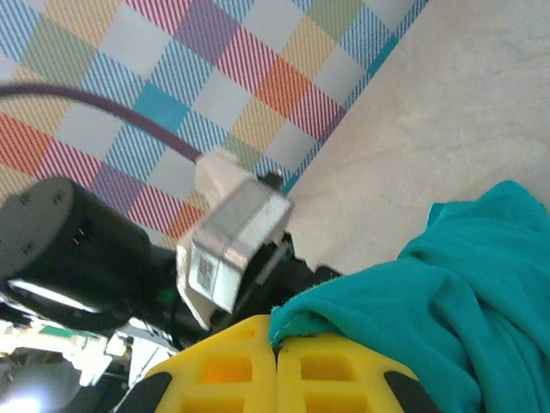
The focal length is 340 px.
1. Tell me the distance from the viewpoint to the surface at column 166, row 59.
It's about 58.7 centimetres away.
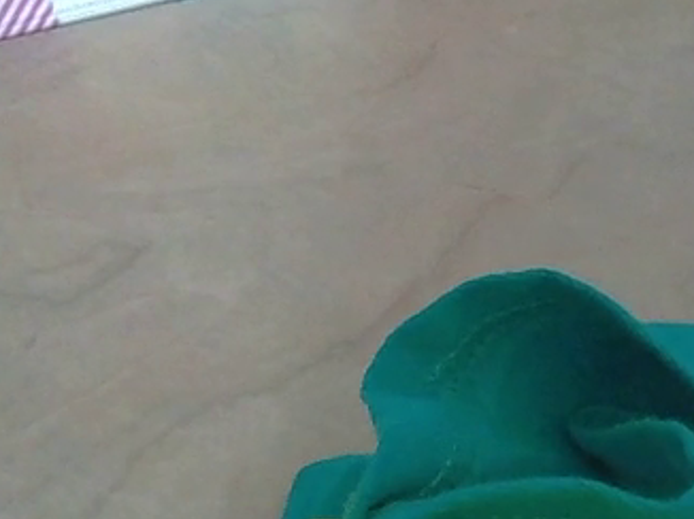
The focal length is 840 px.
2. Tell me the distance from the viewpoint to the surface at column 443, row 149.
It's about 50.6 centimetres away.
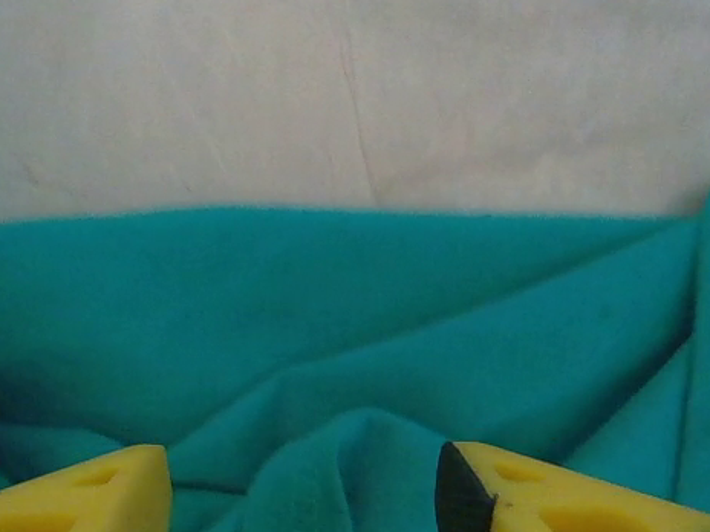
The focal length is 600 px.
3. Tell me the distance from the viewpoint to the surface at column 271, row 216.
It's about 14.4 centimetres away.
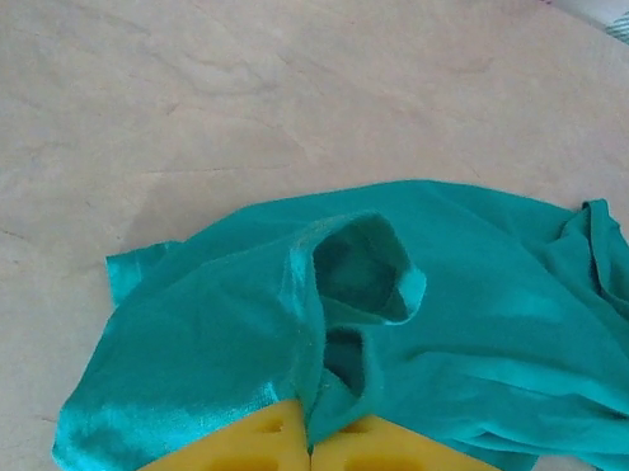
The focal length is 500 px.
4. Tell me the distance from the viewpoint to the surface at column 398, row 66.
It's about 44.0 centimetres away.
